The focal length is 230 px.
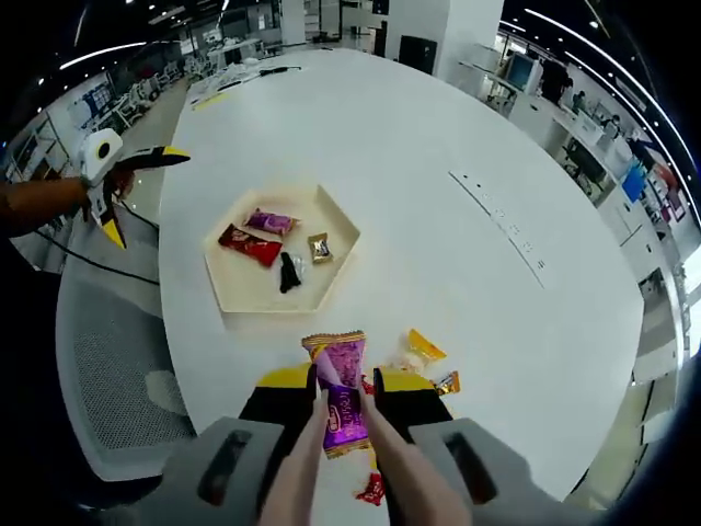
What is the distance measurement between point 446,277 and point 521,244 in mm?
193

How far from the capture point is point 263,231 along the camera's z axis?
1.065 ft

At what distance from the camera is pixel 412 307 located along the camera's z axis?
0.925 ft

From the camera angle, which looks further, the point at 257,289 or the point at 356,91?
the point at 356,91

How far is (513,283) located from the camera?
0.982ft

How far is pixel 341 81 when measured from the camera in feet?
2.232

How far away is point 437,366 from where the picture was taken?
0.246m

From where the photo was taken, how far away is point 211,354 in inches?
9.60

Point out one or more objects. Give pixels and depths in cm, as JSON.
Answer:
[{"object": "purple snack packet", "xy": [340, 392], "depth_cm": 11.1}, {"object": "white table", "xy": [438, 198], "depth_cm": 37.5}, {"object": "cream hexagonal tray", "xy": [230, 294], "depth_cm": 27.9}]

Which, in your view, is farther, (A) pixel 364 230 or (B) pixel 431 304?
(A) pixel 364 230

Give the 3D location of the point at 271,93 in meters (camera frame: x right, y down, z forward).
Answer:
(-0.274, -0.614, 0.625)

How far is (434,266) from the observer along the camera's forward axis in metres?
0.310

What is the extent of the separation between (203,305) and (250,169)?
28.0 centimetres

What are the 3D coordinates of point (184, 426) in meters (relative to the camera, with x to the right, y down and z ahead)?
(-0.222, 0.220, 0.196)

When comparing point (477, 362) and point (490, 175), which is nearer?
point (477, 362)

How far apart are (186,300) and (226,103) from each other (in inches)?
30.27

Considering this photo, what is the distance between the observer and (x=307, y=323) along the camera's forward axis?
270 millimetres

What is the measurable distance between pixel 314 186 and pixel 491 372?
1.204 feet
